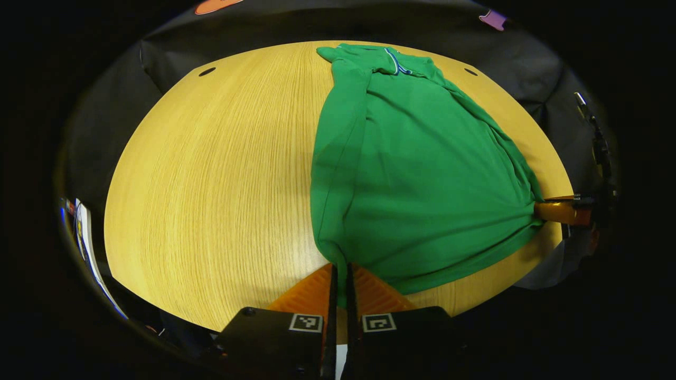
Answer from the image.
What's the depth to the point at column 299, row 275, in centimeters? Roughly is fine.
12 centimeters.

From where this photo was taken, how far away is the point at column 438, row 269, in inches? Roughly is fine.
5 inches.

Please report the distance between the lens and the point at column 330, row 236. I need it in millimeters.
126 millimeters.

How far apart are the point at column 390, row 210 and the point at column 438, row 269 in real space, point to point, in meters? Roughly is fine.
0.08 meters.

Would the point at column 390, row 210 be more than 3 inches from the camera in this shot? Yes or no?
Yes.

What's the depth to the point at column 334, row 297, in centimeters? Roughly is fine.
8 centimeters.

